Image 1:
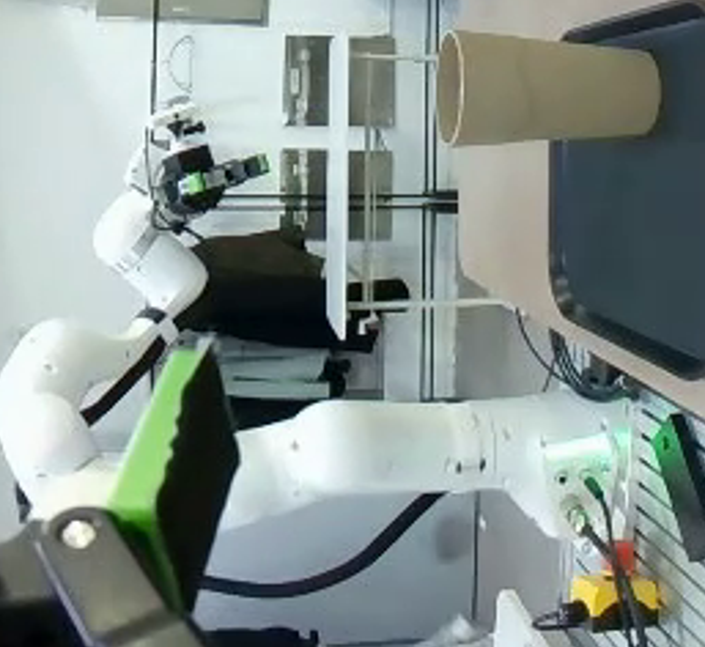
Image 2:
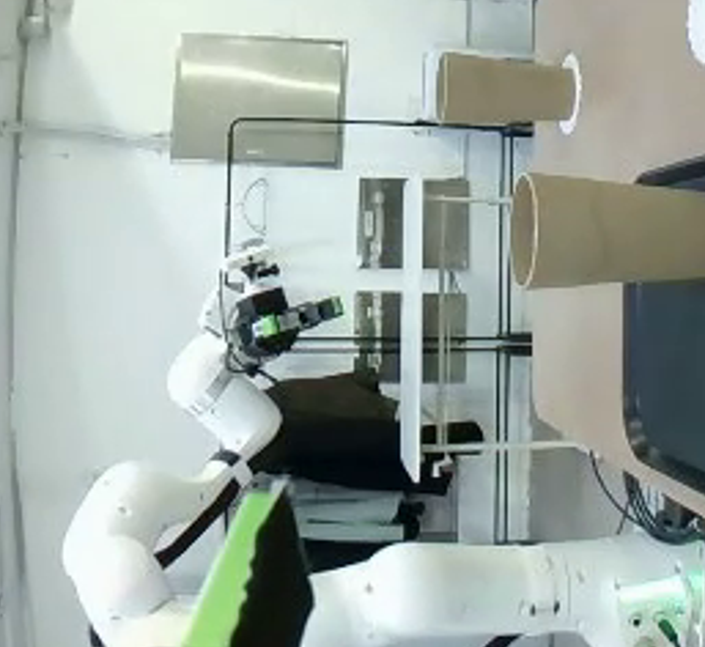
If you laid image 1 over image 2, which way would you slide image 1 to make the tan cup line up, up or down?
down
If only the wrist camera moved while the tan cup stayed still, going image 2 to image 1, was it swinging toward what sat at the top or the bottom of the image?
the bottom
